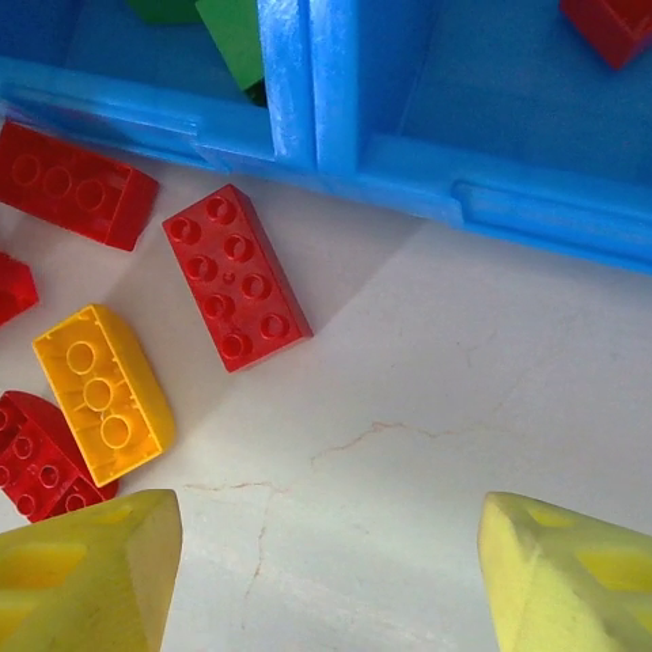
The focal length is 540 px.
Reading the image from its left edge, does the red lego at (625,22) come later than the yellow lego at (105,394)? yes
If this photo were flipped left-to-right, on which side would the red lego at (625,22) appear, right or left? left
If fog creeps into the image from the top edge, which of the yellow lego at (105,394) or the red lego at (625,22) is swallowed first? the red lego
